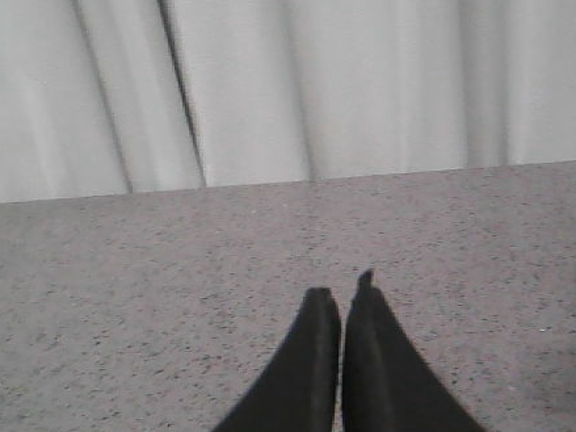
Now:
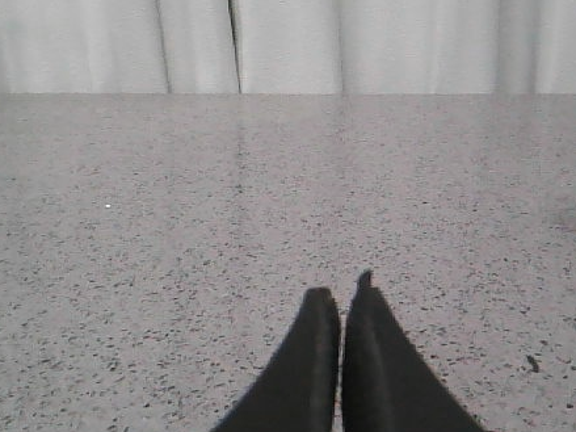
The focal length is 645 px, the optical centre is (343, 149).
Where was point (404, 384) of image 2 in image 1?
on the gripper
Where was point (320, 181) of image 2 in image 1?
hidden
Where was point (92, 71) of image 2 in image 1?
[44, 175]
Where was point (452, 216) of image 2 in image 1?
hidden
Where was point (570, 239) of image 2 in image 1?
[553, 427]
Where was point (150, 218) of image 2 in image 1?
[110, 423]
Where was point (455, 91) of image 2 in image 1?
[427, 168]
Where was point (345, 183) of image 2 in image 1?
hidden
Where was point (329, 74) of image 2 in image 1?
[296, 160]
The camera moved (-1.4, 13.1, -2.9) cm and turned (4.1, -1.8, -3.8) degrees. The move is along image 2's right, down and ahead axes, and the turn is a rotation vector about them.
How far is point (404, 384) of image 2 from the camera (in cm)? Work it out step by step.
Same point in image 1: it moves with the camera, so can't triangulate
Depth by eye ≈ 8.1 cm
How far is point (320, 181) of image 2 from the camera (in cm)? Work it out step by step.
Same point in image 1: hidden, so can't triangulate
Depth by eye ≈ 44.8 cm
